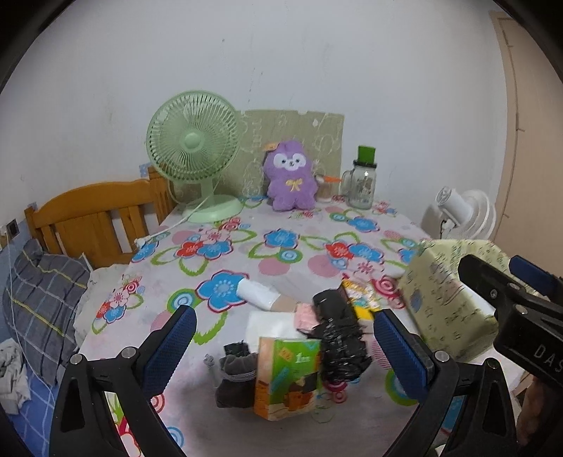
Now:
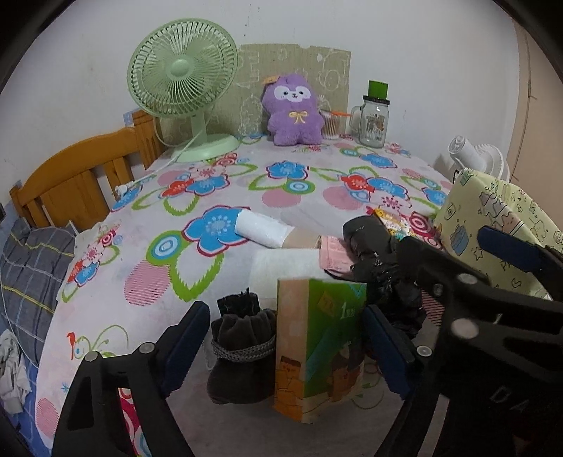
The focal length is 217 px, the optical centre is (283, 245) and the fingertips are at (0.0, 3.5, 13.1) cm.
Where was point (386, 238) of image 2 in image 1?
[342, 307]
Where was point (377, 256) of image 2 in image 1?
[332, 320]
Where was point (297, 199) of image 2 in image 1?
[286, 268]
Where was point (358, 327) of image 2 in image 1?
[314, 367]
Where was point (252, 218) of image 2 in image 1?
[248, 286]
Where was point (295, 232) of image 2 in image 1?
[280, 299]
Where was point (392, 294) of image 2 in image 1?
[341, 347]
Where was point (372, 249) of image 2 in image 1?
[329, 315]
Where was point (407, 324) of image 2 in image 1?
[352, 367]
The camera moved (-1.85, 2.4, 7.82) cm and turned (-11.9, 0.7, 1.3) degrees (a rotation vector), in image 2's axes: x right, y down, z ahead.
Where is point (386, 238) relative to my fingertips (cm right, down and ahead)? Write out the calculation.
Same point in image 1: (342, 307)
Lens distortion: too large to triangulate
Depth by eye ≈ 16.1 cm
Right of the camera ≈ 8.3 cm
Down from the camera ≈ -0.6 cm
From the fingertips = (right, down, depth) - fingertips = (8.3, -0.6, 16.1) - (0.0, 3.5, 13.1) = (8.3, -4.1, 3.0) cm
If I closed now, would that point be between the fingertips? no
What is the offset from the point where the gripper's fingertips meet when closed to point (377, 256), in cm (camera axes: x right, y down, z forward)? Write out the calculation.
Same point in image 1: (332, 320)
Lens distortion: small
Without the rotation = (332, 320) rotated by (11.9, -0.7, -1.3) degrees = (328, 271)
Shift in x = 328 - 377 = -49 px
Pixels from centre = 328 - 283 = 45 px
Depth = (focal length × move right - pixels from centre × move ahead) / shift = (217 × (-1.85) - 45 × 7.82) / (-49) = (-401.45 - 351.9) / (-49) = -753.35 / (-49) = 15.4 cm
Right of the camera ≈ 7.1 cm
Down from the camera ≈ 0.8 cm
From the fingertips = (right, down, depth) - fingertips = (7.1, 0.8, 15.4) - (0.0, 3.5, 13.1) = (7.1, -2.7, 2.3) cm
If I closed now, would that point be between the fingertips? no
